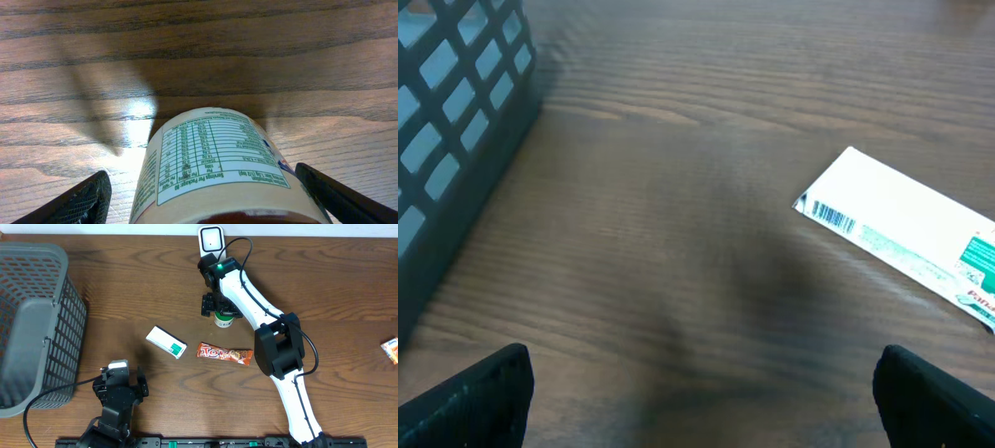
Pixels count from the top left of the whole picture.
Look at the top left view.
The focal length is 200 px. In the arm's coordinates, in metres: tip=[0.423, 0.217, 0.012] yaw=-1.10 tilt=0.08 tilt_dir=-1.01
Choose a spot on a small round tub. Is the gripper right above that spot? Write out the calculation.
Small round tub: at (211, 155)
Spot straight below the gripper: (193, 157)
Error right in the image: about 0.004 m
Error up in the image: about 0.028 m
Image right, in the arm's axes = (cos(yaw), sin(yaw)) = (cos(-1.10), sin(-1.10)) = (0.454, -0.891)
Image up, in the arm's axes = (-sin(yaw), cos(yaw)) = (0.891, 0.454)
Move = error right * image right + error up * image up = 0.004 * (0.454, -0.891) + 0.028 * (0.891, 0.454) = (0.027, 0.009) m
Goal = tip + move = (0.423, 0.217) + (0.027, 0.009) = (0.450, 0.226) m
Length of the move = sqrt(0.027^2 + 0.009^2) = 0.028 m
Lined up (within 0.02 m)? 0.028 >= 0.02, so no
